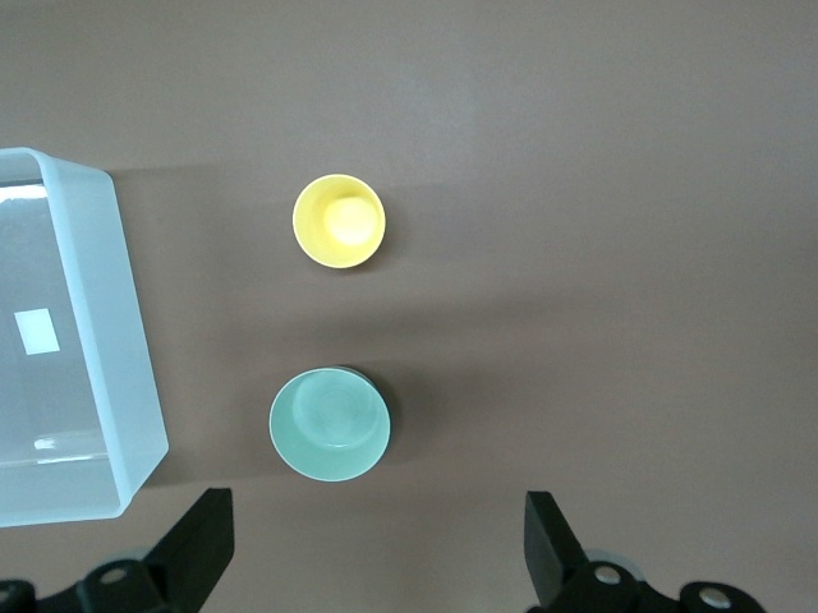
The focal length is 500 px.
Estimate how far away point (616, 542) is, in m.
0.559
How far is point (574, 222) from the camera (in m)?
0.486
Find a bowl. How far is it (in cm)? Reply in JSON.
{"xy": [327, 414], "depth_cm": 52.0}
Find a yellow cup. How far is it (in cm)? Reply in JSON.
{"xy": [339, 220], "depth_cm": 47.1}
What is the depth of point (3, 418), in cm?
52.1
